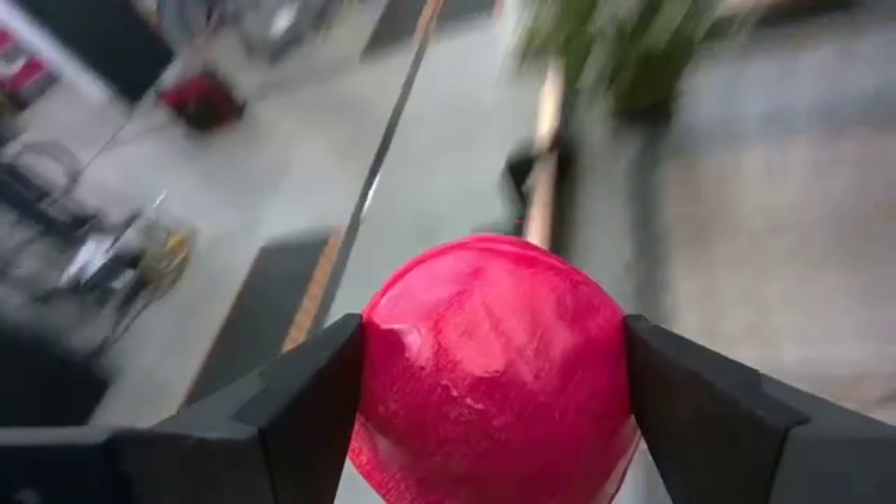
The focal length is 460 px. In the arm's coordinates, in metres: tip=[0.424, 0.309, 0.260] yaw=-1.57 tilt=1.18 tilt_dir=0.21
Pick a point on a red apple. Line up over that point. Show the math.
Red apple: pixel (489, 366)
Spot straight below the gripper: (494, 335)
Error right in the picture ≈ 0.003 m
Error up in the picture ≈ -0.015 m
Picture right, in the arm's axes = (cos(yaw), sin(yaw)) = (cos(-1.57), sin(-1.57)) = (0.001, -1.000)
Picture up, in the arm's axes = (-sin(yaw), cos(yaw)) = (1.000, 0.001)
Move = error right * picture right + error up * picture up = 0.003 * (0.001, -1.000) + (-0.015) * (1.000, 0.001) = (-0.015, -0.003) m
Goal = tip + move = (0.424, 0.309) + (-0.015, -0.003) = (0.409, 0.306) m
Distance to move = sqrt((-0.015)^2 + (-0.003)^2) = 0.015 m
Lined up before the move (within 0.02 m)? 0.015 < 0.02, so yes
